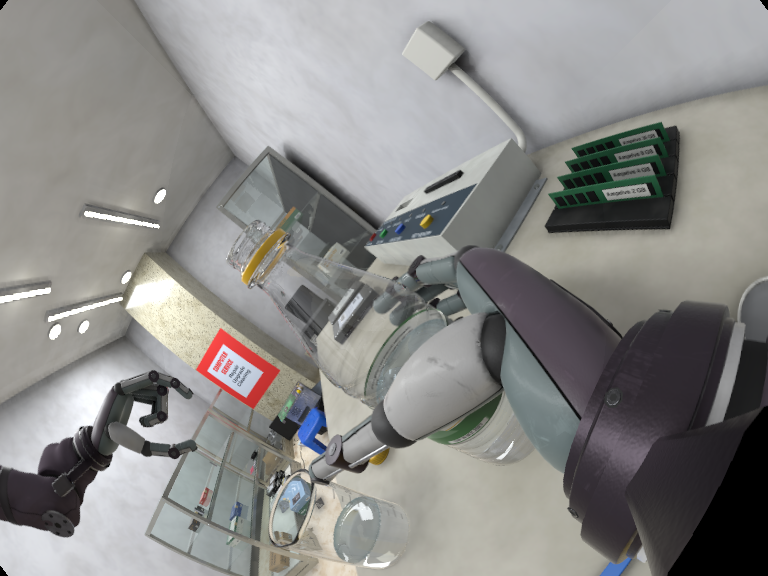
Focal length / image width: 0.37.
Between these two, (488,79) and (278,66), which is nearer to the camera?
(488,79)

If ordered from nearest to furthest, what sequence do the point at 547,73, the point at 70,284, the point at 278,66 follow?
1. the point at 547,73
2. the point at 278,66
3. the point at 70,284

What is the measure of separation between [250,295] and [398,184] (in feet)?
9.252

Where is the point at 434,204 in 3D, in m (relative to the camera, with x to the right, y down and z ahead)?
(0.086, -0.143, 0.469)

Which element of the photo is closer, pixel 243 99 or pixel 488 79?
pixel 488 79

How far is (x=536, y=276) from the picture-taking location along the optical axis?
8.5cm

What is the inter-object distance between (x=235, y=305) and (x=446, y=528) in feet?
11.704

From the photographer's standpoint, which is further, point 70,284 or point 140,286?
point 140,286

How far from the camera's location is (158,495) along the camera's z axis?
1.433 meters

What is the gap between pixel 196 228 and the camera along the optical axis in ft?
9.687

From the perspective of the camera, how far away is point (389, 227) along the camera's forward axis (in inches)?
27.02

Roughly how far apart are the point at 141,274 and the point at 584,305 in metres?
3.565

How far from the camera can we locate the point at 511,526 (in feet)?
0.399

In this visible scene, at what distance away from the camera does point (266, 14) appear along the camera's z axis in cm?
44.7

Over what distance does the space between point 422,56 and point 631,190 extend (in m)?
0.387

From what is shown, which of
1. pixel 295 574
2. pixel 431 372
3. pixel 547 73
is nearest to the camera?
pixel 431 372

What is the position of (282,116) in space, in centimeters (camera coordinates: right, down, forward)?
(-45.1, -76.3, 105.7)

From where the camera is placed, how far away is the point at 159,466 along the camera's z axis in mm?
1718

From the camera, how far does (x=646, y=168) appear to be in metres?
0.164

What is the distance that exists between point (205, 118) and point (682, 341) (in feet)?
9.523

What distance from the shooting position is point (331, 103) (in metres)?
0.748

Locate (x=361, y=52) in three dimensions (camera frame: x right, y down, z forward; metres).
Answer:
(-0.049, -0.511, 0.471)

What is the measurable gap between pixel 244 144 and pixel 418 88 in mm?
2193
